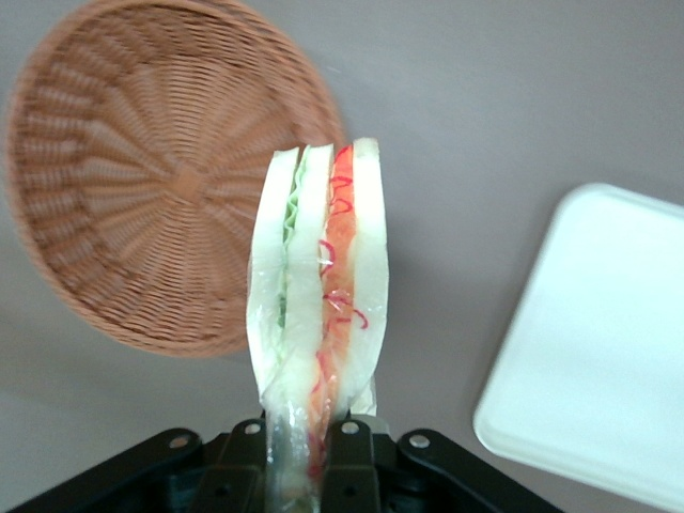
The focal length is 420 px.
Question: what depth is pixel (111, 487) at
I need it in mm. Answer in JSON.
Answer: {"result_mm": 92}

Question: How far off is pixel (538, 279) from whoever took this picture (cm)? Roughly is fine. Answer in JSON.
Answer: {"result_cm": 37}

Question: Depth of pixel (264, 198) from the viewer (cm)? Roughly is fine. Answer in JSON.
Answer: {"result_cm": 16}

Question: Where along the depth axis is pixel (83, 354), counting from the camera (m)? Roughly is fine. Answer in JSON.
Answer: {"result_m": 0.43}

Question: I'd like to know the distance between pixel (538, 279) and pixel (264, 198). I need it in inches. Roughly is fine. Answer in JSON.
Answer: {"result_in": 12}

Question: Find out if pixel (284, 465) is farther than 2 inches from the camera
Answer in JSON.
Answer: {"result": true}

